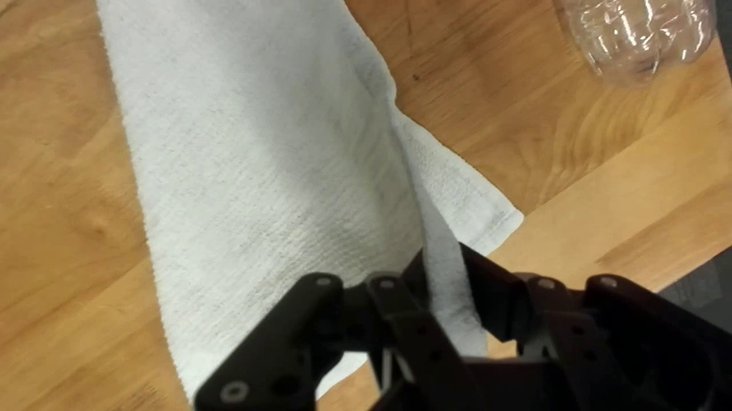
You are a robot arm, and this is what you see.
The distance from the camera to point (569, 154) comes out to 31 cm.
Between point (448, 194) and point (132, 148), the greater distance from the camera belongs to point (448, 194).
Point (418, 314) lies at a distance from point (448, 194) of about 21 cm.
